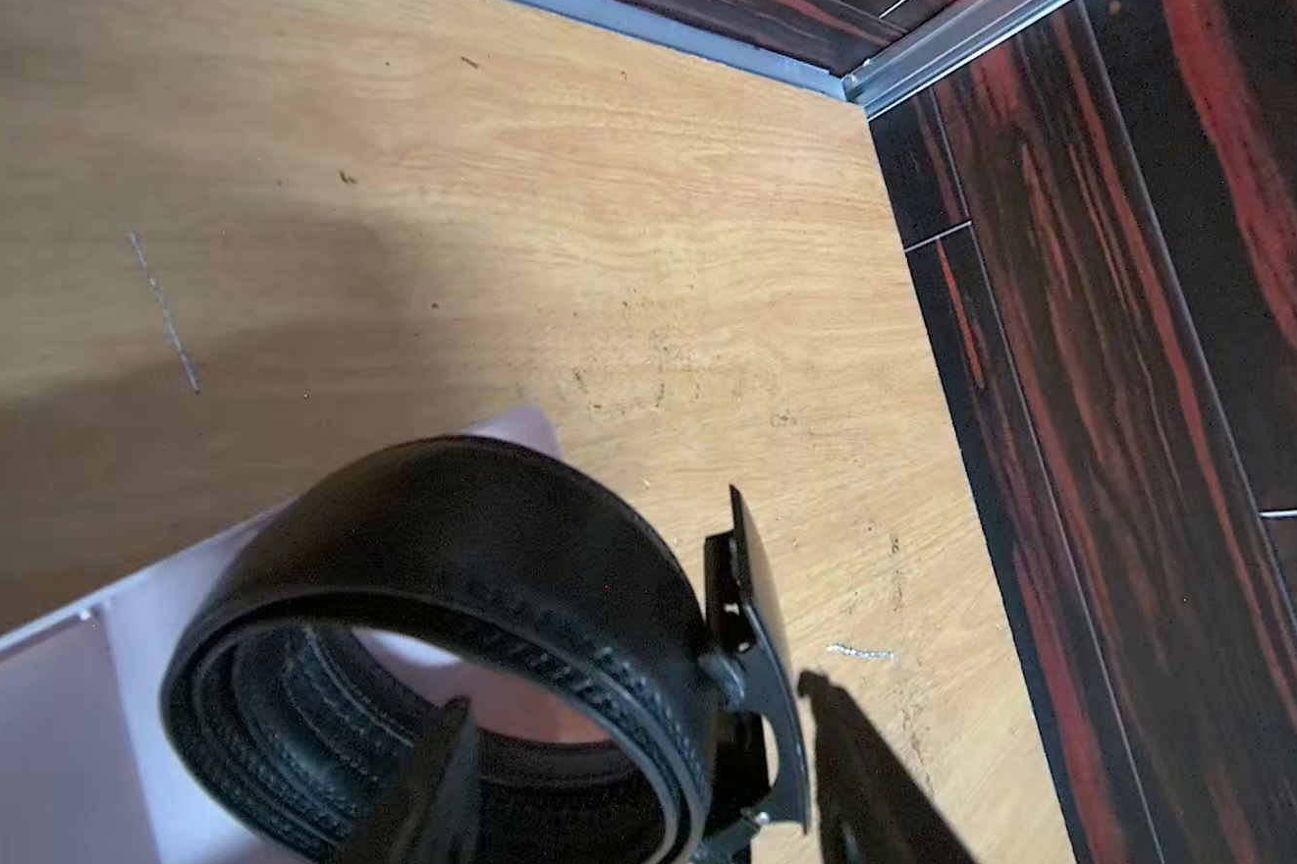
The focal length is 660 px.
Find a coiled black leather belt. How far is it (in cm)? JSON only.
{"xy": [458, 542], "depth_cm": 11.1}
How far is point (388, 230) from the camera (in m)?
0.261
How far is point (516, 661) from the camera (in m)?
0.107
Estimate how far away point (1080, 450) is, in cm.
47.3
